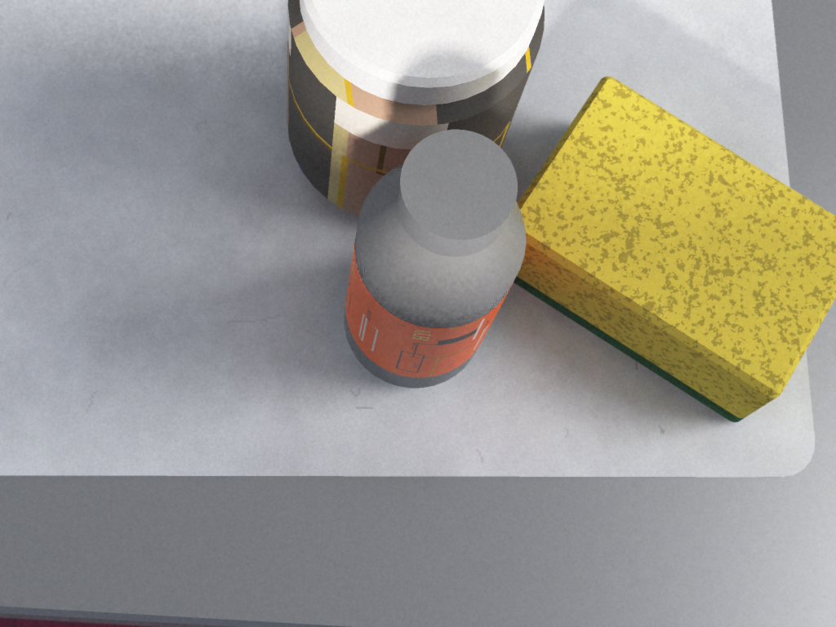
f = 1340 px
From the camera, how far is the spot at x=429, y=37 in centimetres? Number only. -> 36.8
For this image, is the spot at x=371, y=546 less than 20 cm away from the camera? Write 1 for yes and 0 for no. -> 0
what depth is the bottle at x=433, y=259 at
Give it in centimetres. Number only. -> 35.1
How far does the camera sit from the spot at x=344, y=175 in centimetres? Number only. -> 43.1
